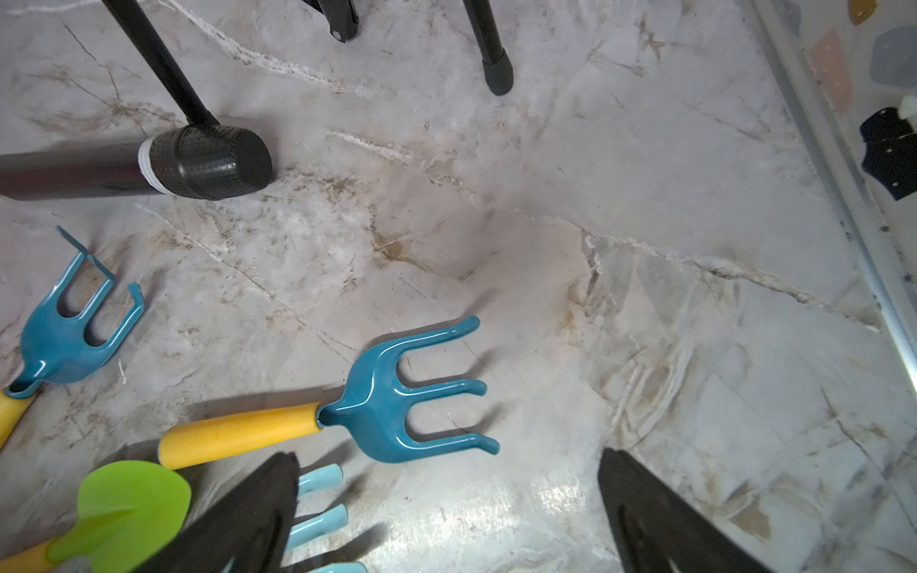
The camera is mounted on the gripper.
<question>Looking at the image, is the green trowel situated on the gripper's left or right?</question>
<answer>Left</answer>
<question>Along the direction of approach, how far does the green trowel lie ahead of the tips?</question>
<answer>Around 7.2cm</answer>
